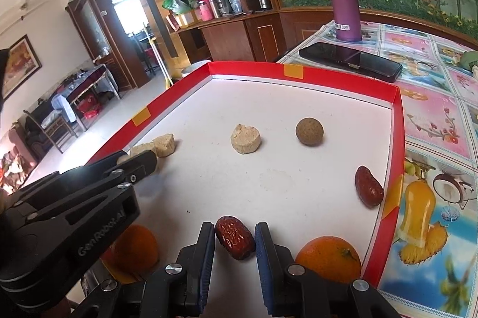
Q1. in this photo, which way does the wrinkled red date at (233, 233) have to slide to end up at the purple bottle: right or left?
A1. right

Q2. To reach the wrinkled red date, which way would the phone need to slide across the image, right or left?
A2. left

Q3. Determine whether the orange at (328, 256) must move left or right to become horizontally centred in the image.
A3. left

